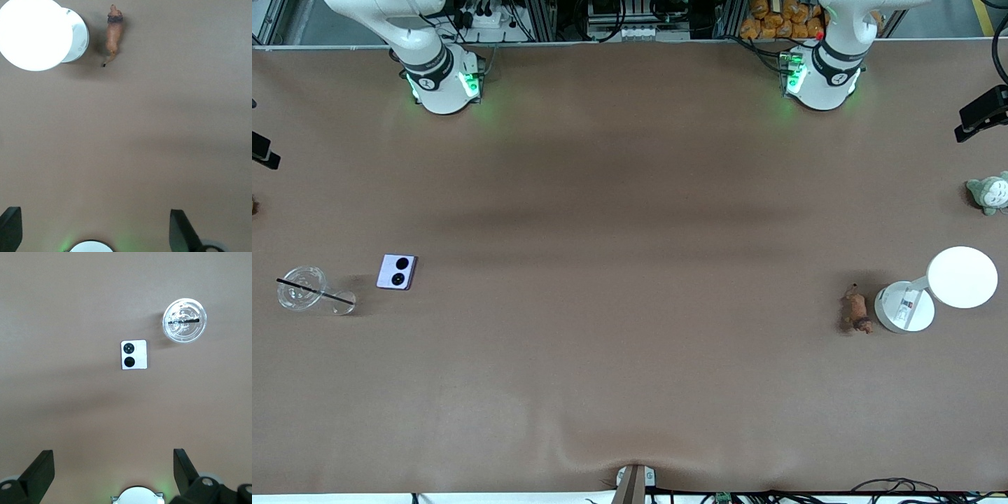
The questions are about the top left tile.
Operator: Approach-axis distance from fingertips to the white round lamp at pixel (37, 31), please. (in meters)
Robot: 0.233 meters
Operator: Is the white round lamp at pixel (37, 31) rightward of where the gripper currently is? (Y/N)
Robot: N
